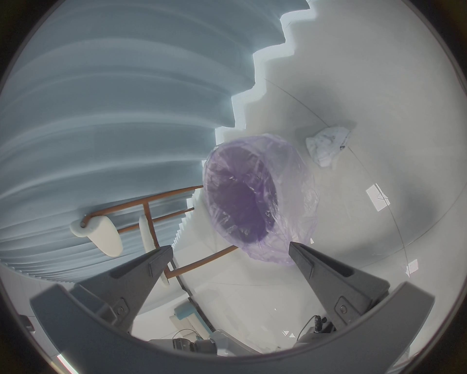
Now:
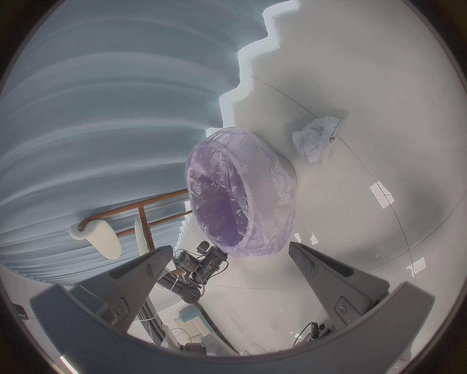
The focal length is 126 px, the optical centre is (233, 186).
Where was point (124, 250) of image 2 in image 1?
[125, 246]
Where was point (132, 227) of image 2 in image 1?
[134, 223]
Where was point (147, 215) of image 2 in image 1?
[150, 211]
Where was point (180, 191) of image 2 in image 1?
[184, 189]
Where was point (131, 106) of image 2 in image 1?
[145, 100]
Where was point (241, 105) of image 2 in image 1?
[253, 107]
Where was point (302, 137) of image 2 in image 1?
[316, 144]
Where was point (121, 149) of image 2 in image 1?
[129, 144]
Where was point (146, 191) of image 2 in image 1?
[151, 187]
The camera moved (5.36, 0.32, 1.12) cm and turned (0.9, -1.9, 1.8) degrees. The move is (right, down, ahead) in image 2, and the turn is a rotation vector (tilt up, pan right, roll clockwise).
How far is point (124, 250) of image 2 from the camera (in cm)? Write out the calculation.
Same point in image 1: (125, 246)
Lens distortion: too large to triangulate
Depth ≈ 97.0 cm
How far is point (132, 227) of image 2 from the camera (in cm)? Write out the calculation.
Same point in image 1: (134, 223)
Lens distortion: too large to triangulate
Depth ≈ 73.2 cm
